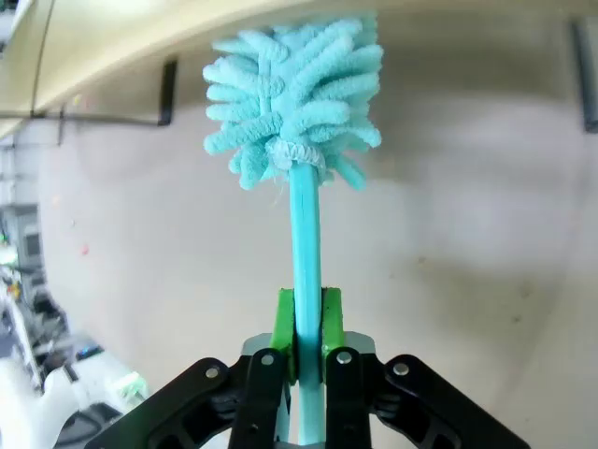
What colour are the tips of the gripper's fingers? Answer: Bright green.
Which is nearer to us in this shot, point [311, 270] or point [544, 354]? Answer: Closer: point [311, 270]
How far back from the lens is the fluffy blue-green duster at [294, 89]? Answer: About 0.104 m from the camera.
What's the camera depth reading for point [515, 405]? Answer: That's 0.194 m.
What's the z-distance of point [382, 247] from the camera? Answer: Its depth is about 0.242 m.
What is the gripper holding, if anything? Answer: The handle of a fluffy duster.
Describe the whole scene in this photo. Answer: A black robot gripper holds a duster upright in the view, with its fluffy head near the pale edge of a table or similar surface. Behind it is a light greyish floor with a few small specks on it. On the left, the background is bright and cluttered with equipment.
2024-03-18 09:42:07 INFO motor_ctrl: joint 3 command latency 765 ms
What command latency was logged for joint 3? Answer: 765 ms
